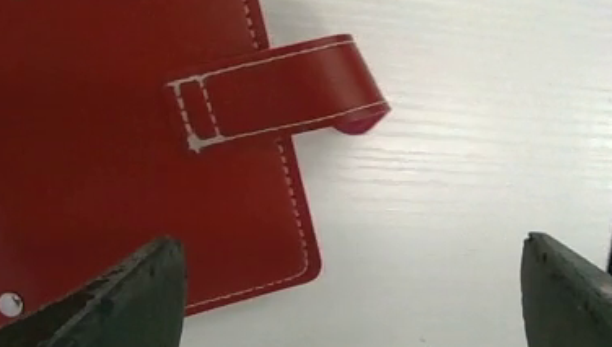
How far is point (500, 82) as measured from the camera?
0.689 feet

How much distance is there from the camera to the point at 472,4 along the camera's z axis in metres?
0.201

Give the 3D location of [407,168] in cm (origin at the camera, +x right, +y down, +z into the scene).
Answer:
(3.1, -0.2, 21.2)

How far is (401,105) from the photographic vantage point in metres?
0.206

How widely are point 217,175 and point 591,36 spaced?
4.88 inches

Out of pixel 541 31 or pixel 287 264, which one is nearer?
pixel 287 264

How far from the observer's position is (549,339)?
0.404ft

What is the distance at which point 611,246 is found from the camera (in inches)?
9.31

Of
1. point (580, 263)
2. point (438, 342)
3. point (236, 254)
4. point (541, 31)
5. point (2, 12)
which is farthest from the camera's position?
point (438, 342)

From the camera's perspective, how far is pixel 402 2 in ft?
0.647

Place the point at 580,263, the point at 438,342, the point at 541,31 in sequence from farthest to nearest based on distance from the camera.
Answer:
1. the point at 438,342
2. the point at 541,31
3. the point at 580,263

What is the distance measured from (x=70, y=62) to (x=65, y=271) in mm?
52

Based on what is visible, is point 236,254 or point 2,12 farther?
point 236,254

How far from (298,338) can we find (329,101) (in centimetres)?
8.5

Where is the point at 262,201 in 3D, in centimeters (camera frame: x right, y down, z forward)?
(-1.1, 0.7, 18.2)

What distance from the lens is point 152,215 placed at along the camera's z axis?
0.589ft

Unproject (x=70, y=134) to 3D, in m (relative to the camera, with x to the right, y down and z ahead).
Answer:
(-0.056, -0.009, 0.172)

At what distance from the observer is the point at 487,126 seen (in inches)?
8.41

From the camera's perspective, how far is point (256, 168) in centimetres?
17.9

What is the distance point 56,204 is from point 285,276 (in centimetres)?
6.0

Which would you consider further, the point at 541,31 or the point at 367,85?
the point at 541,31

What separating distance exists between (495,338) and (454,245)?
0.131 ft

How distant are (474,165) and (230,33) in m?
0.090
